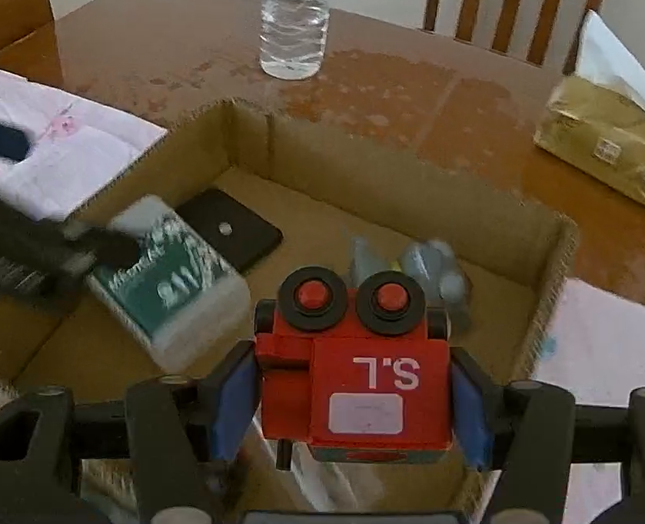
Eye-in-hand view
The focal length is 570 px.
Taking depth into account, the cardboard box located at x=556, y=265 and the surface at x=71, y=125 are 15.9 inches apart.
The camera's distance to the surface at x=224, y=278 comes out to 11.4 inches.
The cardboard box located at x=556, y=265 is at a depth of 11.6 inches.
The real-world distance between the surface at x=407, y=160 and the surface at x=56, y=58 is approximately 16.9 inches.
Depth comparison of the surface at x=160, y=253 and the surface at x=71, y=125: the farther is the surface at x=71, y=125.
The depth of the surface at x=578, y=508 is 10.6 inches.
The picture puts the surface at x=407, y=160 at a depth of 13.5 inches.
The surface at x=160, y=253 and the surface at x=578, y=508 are 10.4 inches apart.
